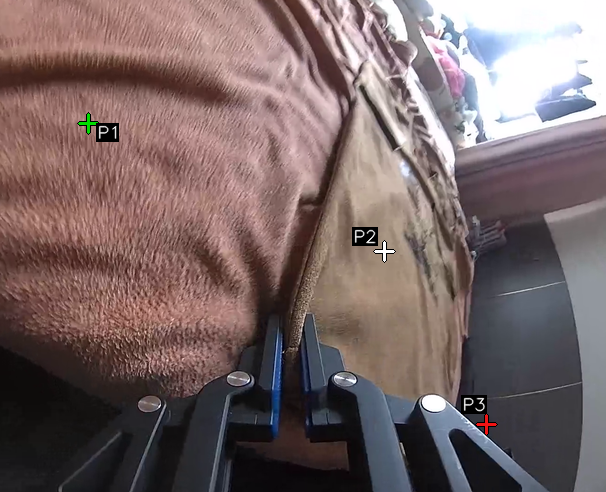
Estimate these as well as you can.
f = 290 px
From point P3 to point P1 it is 1903mm.
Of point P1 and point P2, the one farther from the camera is point P2.
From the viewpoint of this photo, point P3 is 1161mm away.
